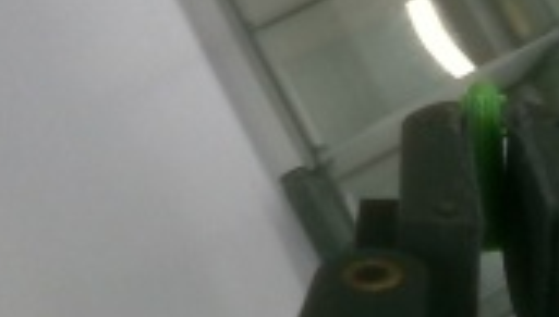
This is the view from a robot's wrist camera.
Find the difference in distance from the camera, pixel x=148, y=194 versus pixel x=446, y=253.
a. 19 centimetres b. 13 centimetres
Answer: b
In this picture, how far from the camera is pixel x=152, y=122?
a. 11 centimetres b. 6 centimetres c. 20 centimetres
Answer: c
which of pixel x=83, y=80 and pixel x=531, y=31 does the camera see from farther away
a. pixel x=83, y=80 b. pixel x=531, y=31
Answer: a
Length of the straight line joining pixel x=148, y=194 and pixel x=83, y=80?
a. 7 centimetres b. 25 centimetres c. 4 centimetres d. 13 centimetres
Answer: c
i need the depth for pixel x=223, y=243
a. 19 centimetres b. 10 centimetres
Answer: a
